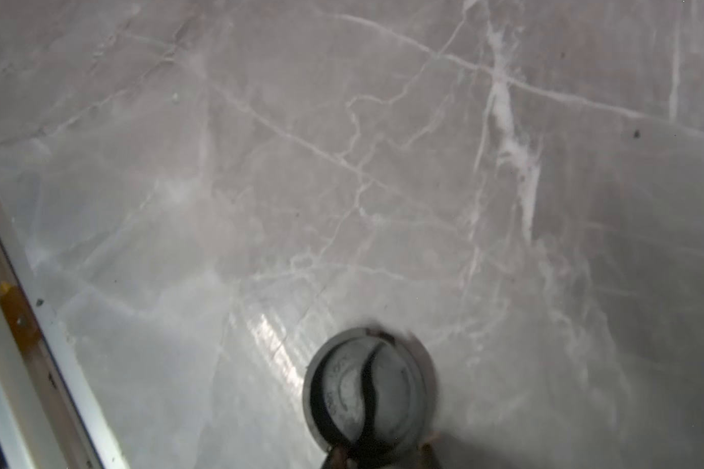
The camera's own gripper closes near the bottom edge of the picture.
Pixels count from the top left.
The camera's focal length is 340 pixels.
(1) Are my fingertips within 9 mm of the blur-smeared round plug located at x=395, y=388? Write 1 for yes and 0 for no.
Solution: 0
